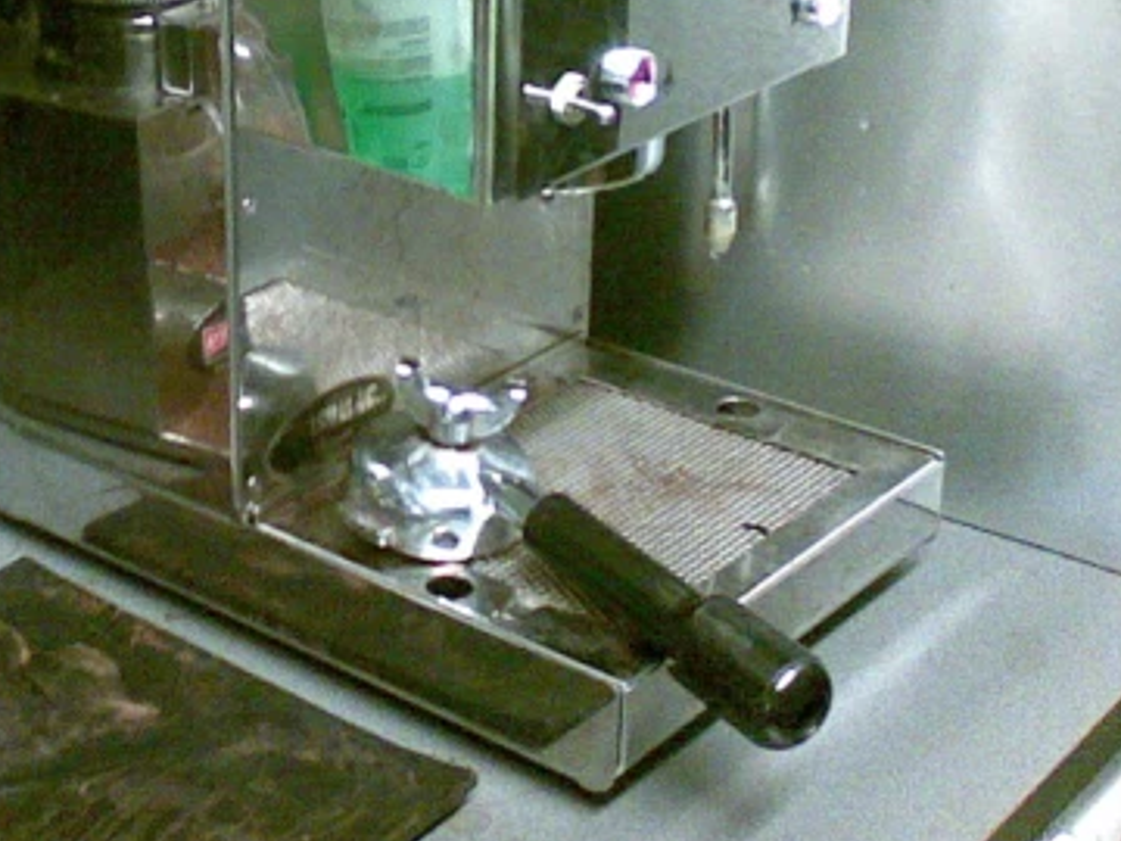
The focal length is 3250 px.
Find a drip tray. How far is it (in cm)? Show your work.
Location: (502, 608)
Edges: (63, 534), (932, 506)
Size in the image = √((932 − 63)² + (534 − 506)²) = 869 px
Real size ≈ 29.5 cm
Distance = focal length × real size / size in the image = 3250 × 29.5 / 869 = 110.3 cm
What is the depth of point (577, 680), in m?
1.02
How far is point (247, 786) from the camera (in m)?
1.03
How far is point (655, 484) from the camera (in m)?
1.14
